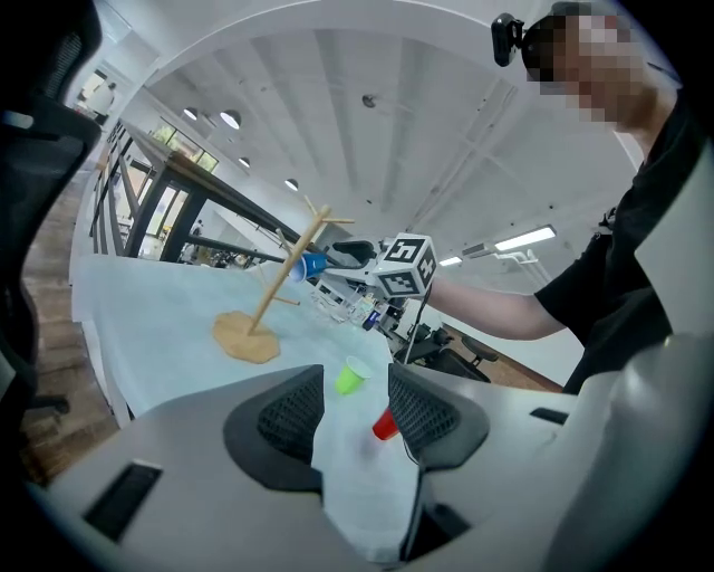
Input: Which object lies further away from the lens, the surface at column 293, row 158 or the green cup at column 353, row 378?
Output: It would be the surface at column 293, row 158.
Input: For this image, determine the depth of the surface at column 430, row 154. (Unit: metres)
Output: Close to 2.628 m.
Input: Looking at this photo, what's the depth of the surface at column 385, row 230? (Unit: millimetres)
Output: 6145 mm.
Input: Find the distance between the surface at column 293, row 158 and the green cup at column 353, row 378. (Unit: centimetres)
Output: Straight line: 719.1 cm.
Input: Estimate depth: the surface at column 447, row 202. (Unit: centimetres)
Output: Its depth is about 347.5 cm.
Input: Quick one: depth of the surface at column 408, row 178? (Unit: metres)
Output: Close to 3.703 m.
